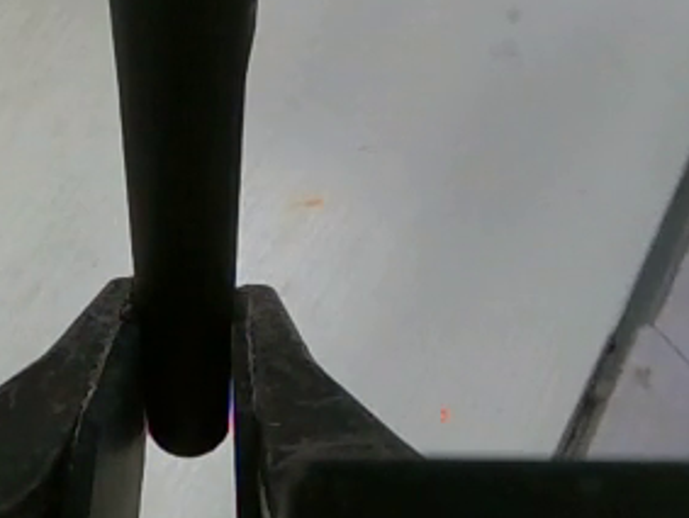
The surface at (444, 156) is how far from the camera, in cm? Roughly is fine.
40
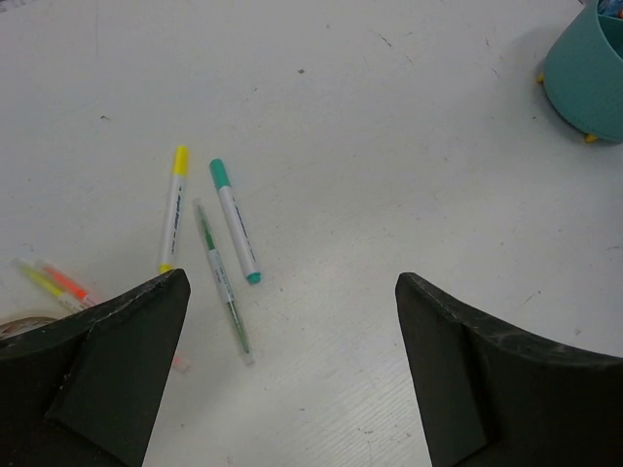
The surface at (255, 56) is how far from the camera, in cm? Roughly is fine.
41
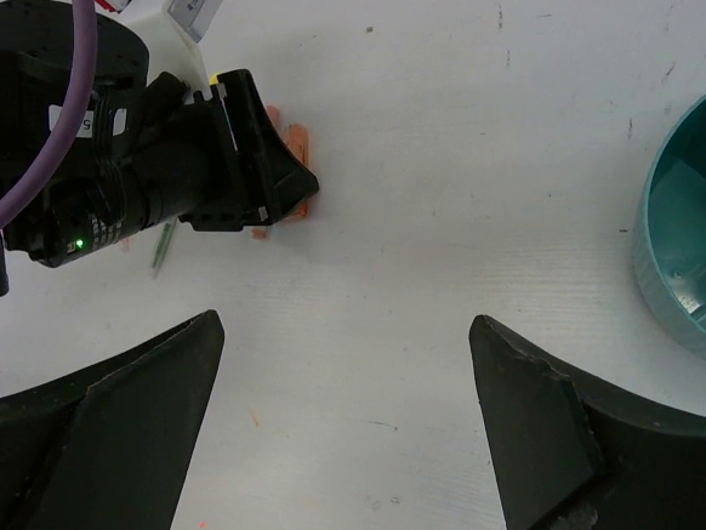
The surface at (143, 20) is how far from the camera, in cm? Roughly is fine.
27
